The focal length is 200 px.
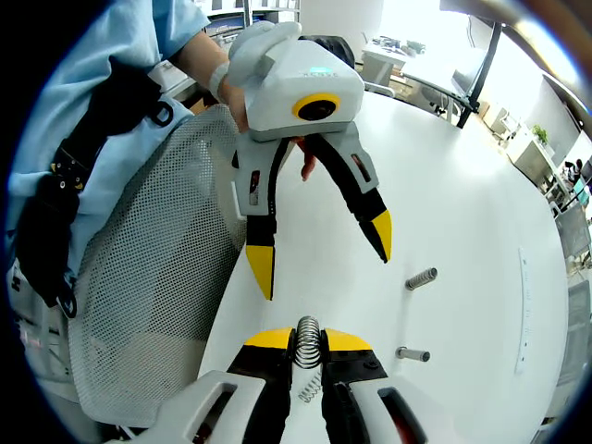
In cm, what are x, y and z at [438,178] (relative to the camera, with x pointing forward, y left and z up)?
(32.1, -27.5, 11.6)

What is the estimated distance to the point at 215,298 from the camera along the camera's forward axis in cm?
26.3

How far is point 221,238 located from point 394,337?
0.906 feet

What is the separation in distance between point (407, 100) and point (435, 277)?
310.3 centimetres

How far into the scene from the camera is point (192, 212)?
0.230m

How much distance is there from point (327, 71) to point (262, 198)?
0.094 metres

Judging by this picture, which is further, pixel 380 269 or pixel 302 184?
pixel 302 184

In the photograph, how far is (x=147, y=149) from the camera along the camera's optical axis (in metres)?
0.141

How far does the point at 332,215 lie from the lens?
0.276m

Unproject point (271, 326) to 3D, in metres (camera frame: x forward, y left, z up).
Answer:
(0.211, 0.039, -0.106)

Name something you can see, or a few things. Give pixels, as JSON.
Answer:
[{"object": "grey mesh-backed chair", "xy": [158, 278]}]

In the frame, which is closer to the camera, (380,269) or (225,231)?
(380,269)

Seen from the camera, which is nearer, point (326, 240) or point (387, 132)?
point (326, 240)

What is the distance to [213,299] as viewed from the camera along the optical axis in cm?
26.0

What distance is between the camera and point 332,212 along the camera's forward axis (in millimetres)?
279

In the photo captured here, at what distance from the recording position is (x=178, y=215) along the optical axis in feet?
0.687

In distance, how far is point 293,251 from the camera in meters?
0.253

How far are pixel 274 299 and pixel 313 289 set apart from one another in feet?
0.158
